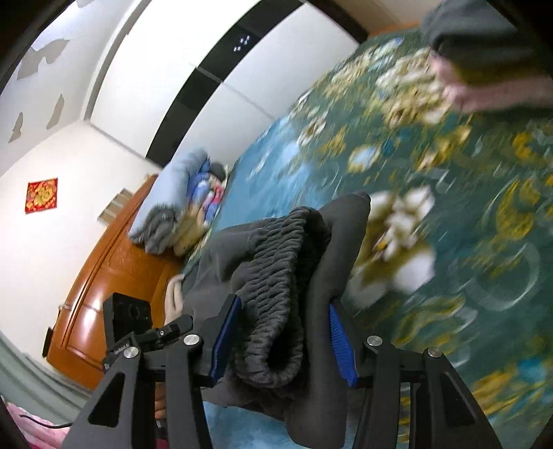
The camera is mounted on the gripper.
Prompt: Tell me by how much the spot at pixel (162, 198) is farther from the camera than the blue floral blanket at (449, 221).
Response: 0.812 meters

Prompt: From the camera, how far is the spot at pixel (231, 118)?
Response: 1.585 meters

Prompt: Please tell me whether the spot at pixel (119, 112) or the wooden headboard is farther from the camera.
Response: The spot at pixel (119, 112)

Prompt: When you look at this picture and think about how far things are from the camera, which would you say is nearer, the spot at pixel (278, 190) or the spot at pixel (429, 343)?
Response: The spot at pixel (429, 343)

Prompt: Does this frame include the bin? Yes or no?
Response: No

